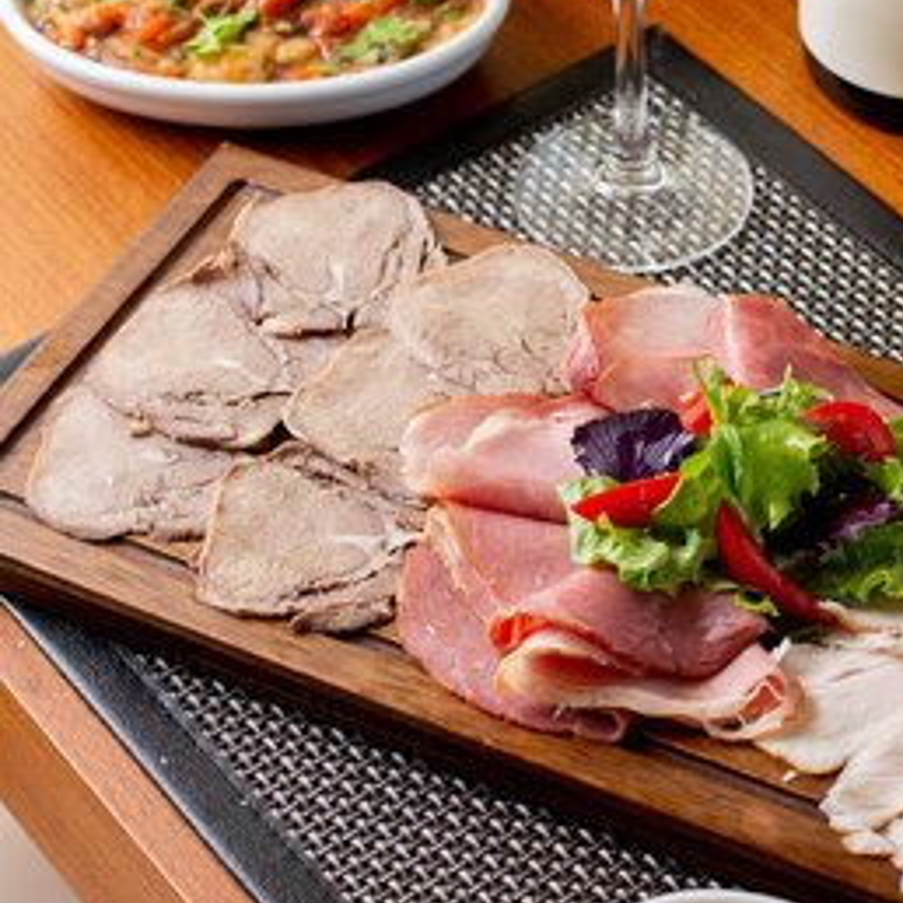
I want to know how far the sliced ham at pixel (582, 596) is from the camera. Answer in centimetres. Format: JSON
Answer: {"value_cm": 88.4}
